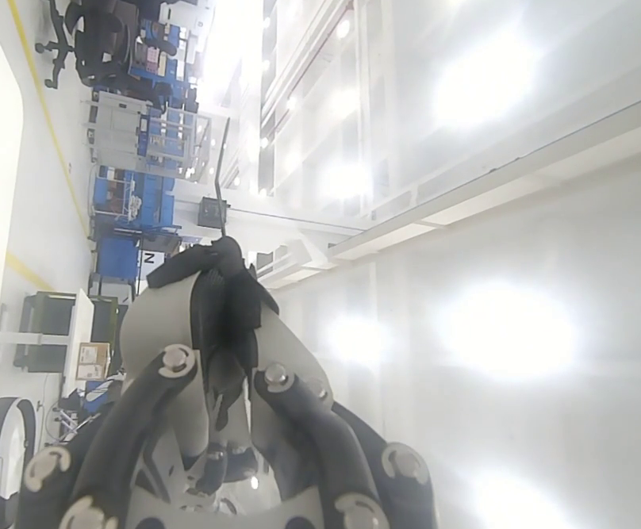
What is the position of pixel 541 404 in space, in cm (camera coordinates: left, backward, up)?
(-145.6, -286.6, -99.6)

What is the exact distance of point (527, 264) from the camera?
3.044 meters

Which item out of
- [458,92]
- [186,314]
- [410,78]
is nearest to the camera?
[186,314]

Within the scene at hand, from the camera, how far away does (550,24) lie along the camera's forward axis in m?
3.149

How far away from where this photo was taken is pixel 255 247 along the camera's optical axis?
5.066 meters

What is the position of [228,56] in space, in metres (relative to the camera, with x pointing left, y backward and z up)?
(1.717, -6.326, 3.703)

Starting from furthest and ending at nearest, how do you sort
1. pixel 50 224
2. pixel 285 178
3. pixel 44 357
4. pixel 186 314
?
pixel 285 178 → pixel 50 224 → pixel 44 357 → pixel 186 314

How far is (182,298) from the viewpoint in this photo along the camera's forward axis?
12.3cm

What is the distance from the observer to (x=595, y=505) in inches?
96.16

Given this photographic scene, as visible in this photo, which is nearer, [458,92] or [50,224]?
[50,224]

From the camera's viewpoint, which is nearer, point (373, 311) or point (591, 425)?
point (591, 425)

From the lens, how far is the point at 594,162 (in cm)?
257.7

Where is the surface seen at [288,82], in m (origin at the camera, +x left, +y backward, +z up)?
(0.691, -6.652, 3.270)

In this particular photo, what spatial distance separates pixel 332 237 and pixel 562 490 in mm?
3062

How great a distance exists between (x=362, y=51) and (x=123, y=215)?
420.8cm

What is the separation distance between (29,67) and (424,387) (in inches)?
170.06

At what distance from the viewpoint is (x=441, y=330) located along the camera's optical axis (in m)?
3.581

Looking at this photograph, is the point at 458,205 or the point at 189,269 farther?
the point at 458,205

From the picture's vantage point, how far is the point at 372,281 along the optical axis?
4.611 m

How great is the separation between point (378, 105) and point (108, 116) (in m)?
3.634

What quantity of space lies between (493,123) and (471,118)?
0.288 metres

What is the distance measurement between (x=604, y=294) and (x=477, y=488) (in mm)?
1676

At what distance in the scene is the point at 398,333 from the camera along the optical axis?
4.101 metres
